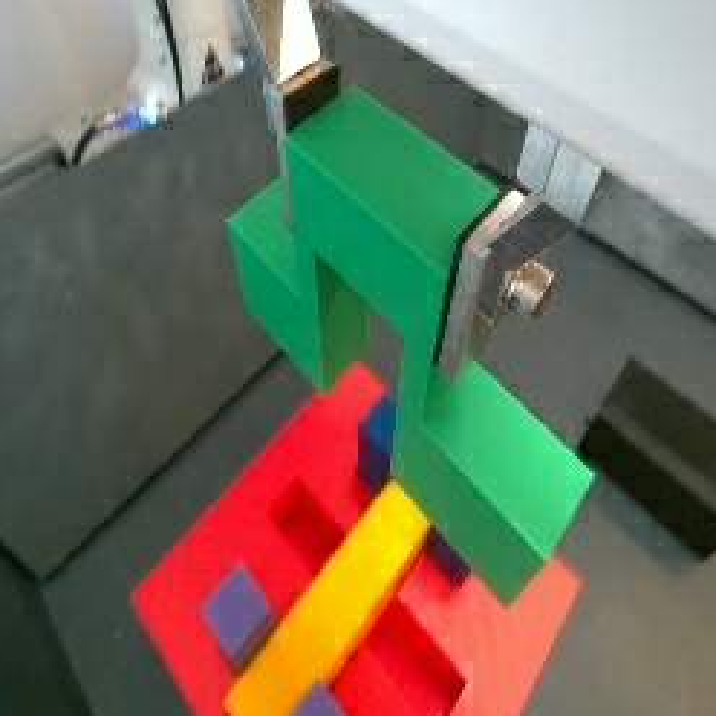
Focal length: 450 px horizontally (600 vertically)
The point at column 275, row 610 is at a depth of 31.0cm.
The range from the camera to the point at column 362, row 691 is 28.9cm.
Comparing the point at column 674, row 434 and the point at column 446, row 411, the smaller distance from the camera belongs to the point at column 446, row 411.
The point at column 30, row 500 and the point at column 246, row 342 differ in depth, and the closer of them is the point at column 30, row 500.
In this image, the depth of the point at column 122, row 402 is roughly 39.7cm.
